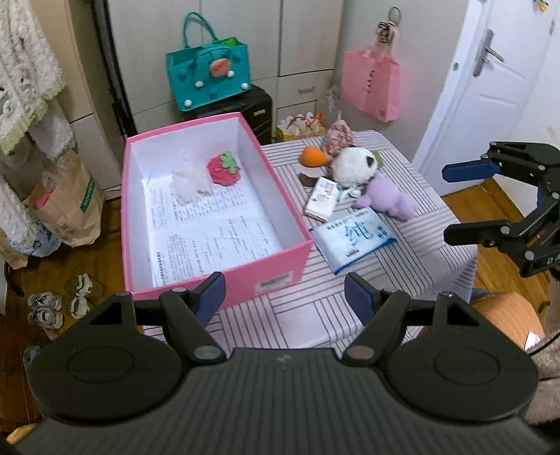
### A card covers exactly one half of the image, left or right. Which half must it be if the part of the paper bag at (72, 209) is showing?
right

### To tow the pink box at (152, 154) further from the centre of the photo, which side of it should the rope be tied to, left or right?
left

